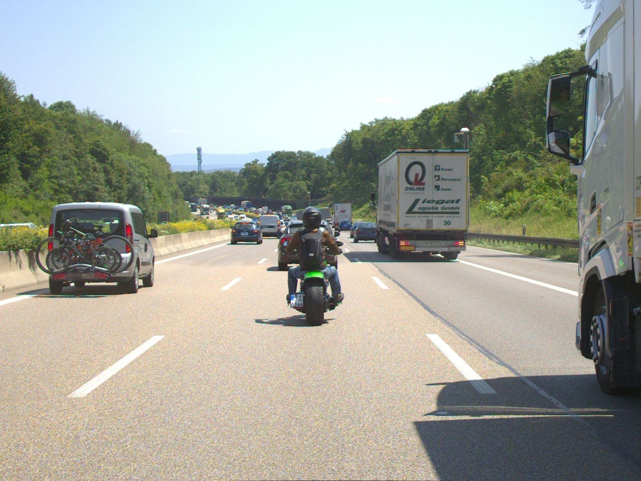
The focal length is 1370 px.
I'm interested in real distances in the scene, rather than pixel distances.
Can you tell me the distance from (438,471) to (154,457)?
5.82ft

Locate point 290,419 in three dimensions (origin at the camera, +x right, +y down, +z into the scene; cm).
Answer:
(-22, 132, 1019)

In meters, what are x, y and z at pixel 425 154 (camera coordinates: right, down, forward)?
(3.71, -3.01, 48.26)

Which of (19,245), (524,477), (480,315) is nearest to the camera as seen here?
(524,477)

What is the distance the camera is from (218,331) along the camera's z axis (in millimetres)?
17838

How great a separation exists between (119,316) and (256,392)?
8851mm

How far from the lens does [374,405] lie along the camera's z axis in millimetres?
10975

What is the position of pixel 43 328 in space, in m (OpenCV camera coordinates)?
(-3.69, 1.16, 18.33)

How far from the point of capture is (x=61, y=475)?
7956 millimetres

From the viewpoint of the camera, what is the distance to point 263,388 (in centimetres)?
1198

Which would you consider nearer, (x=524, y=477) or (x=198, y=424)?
(x=524, y=477)

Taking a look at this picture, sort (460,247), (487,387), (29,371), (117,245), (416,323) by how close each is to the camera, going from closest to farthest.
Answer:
(487,387) → (29,371) → (416,323) → (117,245) → (460,247)

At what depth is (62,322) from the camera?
1921 centimetres

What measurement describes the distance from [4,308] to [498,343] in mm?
9466

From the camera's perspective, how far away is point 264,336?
17210 millimetres

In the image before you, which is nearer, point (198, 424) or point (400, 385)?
point (198, 424)

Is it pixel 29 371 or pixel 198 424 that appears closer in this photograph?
pixel 198 424

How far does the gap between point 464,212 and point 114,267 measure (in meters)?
24.2

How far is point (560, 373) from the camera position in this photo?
13165 millimetres

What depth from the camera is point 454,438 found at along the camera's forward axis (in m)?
9.22

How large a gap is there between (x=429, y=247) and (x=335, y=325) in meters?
29.8

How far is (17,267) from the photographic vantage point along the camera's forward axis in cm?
2906

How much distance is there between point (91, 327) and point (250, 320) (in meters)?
2.39
